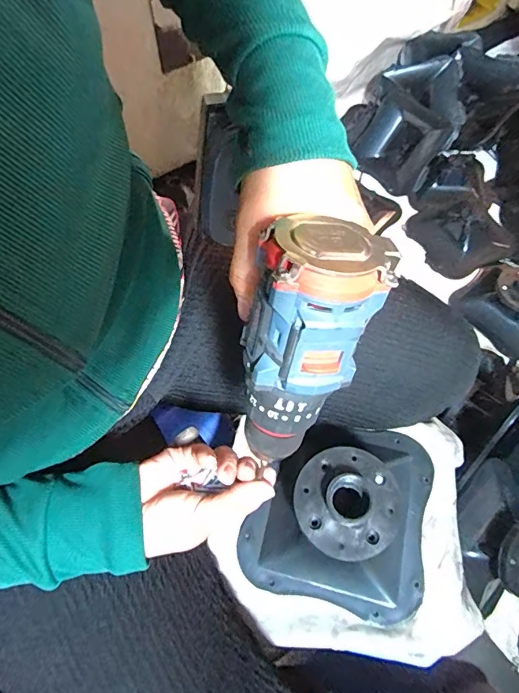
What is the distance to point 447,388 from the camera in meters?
0.45

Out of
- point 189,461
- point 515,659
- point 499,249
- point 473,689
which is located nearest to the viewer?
point 189,461

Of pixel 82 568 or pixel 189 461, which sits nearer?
pixel 82 568

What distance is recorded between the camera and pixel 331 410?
0.46 m

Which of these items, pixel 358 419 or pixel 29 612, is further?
pixel 358 419

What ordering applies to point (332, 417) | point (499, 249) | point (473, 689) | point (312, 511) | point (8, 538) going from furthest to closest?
1. point (499, 249)
2. point (473, 689)
3. point (332, 417)
4. point (312, 511)
5. point (8, 538)

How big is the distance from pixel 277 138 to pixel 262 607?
1.339ft

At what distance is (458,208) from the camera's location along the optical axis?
92.5 centimetres

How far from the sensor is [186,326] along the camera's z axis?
438 mm

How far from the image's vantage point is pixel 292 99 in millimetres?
226

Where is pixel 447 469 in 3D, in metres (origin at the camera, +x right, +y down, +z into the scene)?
(0.204, 0.133, 0.481)

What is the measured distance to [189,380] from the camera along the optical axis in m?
0.46

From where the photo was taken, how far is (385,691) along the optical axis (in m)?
0.43

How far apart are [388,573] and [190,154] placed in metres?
0.89

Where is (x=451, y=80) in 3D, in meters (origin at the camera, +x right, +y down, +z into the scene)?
(0.461, -0.637, 1.062)

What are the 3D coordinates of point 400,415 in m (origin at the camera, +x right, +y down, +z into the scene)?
(0.146, 0.071, 0.458)

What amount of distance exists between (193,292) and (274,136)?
23.5 centimetres

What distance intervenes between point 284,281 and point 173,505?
209 millimetres

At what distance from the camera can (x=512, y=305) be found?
2.688 feet

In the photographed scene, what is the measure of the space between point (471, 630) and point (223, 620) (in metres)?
0.27

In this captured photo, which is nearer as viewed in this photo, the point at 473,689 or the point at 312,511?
the point at 312,511

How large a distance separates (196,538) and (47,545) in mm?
103

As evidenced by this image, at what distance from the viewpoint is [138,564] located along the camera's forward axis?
30.9 centimetres
